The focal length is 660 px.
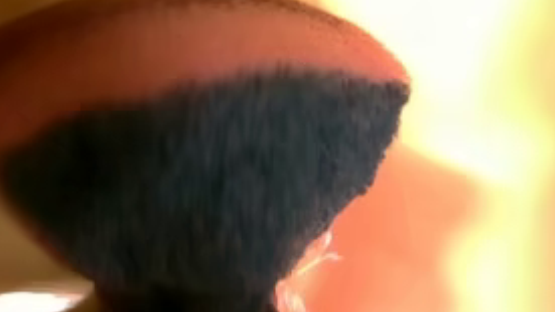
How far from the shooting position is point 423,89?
4.30 inches

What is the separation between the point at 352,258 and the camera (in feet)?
0.38

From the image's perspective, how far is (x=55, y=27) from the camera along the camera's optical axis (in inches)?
3.27

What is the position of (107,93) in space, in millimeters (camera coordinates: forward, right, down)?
(81, -22, -8)

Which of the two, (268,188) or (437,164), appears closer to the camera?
(268,188)

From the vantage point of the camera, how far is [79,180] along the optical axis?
0.08 metres

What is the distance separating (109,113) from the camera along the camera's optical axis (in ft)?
0.27

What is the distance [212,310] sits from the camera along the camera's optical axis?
0.09 meters

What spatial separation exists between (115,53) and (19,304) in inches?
1.69

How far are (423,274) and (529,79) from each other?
39 millimetres

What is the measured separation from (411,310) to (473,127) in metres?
0.04

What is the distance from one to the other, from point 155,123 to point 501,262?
77 millimetres

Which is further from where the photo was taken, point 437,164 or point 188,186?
point 437,164

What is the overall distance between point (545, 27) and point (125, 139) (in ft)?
0.24

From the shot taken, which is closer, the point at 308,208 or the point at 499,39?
the point at 308,208

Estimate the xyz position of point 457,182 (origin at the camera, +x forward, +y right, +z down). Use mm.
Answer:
(118, 31, 4)

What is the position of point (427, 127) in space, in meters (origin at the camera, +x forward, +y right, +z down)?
(0.112, 0.025, -0.005)

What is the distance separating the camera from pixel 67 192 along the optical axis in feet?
0.27

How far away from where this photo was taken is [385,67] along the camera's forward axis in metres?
0.10

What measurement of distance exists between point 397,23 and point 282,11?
0.02m

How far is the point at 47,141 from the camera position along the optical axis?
8.2 centimetres
